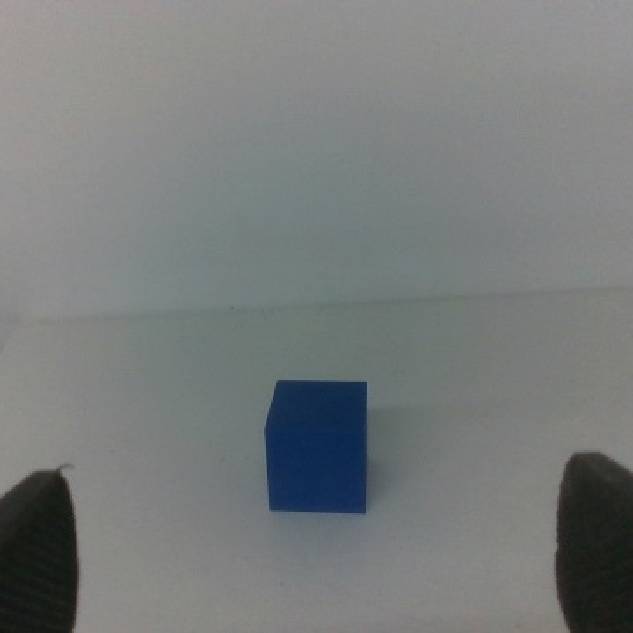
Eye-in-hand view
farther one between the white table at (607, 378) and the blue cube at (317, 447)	the white table
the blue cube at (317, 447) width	50 millimeters
